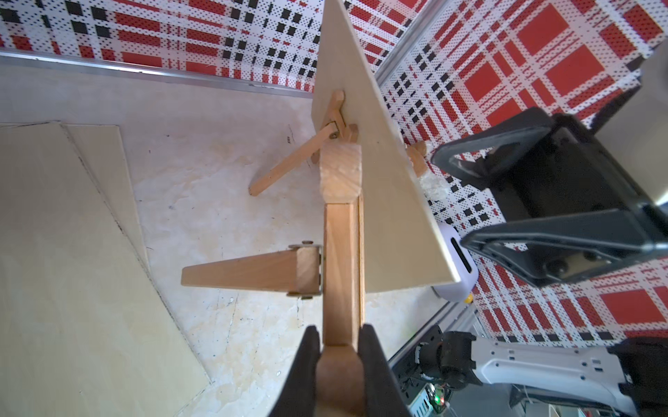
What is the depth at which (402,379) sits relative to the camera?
1.686 ft

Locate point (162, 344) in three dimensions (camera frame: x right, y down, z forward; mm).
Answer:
(-250, 185, 335)

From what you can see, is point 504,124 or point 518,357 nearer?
point 504,124

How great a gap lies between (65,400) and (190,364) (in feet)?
0.40

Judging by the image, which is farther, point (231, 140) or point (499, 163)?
point (231, 140)

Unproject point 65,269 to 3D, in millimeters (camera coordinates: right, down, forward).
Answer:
(-365, 80, 314)

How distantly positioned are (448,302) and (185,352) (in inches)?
26.25

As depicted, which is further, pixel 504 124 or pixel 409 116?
pixel 409 116

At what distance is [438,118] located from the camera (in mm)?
743

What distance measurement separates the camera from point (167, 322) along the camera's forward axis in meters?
0.35

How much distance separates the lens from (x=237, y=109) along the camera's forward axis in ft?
1.90

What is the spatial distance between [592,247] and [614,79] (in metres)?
0.60

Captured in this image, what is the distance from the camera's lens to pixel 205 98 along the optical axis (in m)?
0.54

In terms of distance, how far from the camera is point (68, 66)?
42.9 centimetres

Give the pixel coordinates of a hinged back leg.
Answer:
(245, 276)

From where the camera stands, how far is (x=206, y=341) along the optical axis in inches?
14.49

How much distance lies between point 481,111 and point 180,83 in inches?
30.12

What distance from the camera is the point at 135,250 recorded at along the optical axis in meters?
0.36
